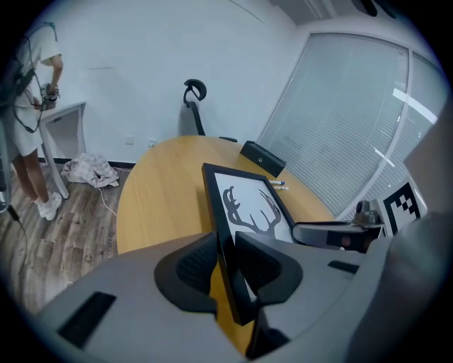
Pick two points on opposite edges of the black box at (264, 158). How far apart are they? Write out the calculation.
True size ~ 25.5 cm
Opposite edges: (244, 145), (282, 171)
Size in pixels = sqrt((282 - 244)**2 + (171 - 145)**2) = 46 px
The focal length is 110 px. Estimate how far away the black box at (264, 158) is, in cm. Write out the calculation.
Distance from the camera = focal length * true size / size in pixels = 110 * 25.5 / 46 = 61.0 cm
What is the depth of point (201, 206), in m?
0.207
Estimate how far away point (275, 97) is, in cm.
107.0
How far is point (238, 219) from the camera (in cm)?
12.8
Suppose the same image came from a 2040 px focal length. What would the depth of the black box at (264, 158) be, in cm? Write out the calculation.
Distance from the camera = focal length * true size / size in pixels = 2040 * 25.5 / 46 = 1130.9 cm
